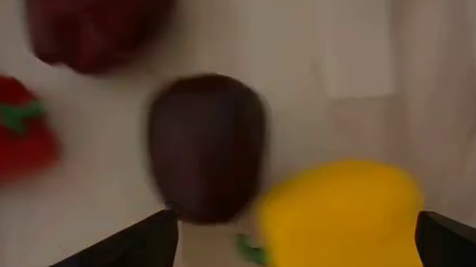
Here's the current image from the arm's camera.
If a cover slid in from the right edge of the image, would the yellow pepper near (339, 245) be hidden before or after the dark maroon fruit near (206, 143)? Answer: before
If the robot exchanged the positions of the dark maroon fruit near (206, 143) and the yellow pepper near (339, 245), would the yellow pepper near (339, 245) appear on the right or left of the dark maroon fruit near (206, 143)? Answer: left
